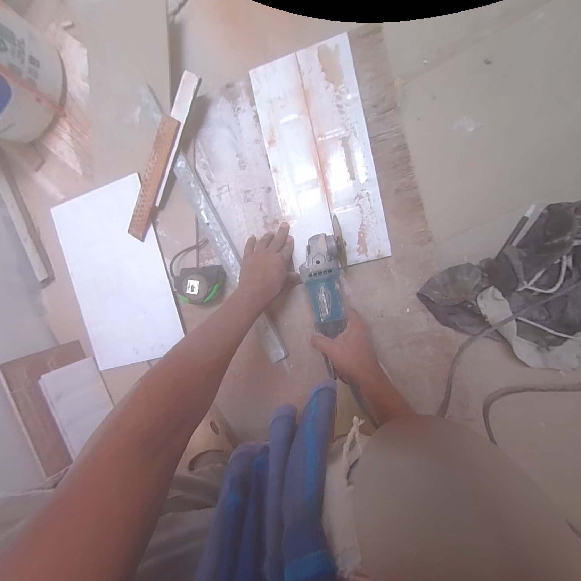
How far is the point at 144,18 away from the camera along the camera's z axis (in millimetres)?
499

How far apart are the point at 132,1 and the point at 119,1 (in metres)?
0.046

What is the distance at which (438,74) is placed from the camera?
1.449 ft

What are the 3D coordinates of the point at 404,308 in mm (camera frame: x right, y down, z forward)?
(219, 35, 473)

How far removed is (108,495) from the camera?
0.193 meters

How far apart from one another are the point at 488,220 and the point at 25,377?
0.964 metres

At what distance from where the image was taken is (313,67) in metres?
0.446

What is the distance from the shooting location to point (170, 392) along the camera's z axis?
0.836ft

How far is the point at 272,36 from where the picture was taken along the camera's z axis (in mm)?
512

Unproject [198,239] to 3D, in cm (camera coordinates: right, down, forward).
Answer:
(-19.6, -10.7, 53.0)

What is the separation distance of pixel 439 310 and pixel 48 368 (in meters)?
0.817

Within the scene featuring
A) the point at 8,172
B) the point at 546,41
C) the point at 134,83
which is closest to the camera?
the point at 546,41

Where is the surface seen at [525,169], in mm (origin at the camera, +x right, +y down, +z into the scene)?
(406, -208, 428)

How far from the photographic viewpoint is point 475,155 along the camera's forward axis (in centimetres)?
44.2

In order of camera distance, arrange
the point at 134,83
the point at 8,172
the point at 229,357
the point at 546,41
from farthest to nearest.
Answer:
1. the point at 8,172
2. the point at 134,83
3. the point at 546,41
4. the point at 229,357

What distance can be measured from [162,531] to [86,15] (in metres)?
1.001

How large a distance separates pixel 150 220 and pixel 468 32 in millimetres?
681

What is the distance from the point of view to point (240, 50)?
522 millimetres

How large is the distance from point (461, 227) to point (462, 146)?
142mm

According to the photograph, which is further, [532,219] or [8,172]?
[8,172]

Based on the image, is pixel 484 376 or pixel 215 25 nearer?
pixel 484 376

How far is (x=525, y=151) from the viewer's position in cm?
42.5

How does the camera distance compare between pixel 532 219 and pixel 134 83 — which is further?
pixel 134 83
